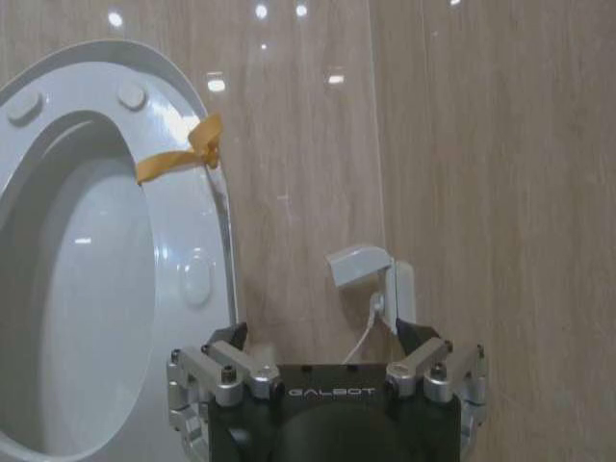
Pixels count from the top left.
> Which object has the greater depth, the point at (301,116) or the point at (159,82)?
point at (301,116)
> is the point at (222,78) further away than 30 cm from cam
yes
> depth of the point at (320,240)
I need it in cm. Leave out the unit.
70.8
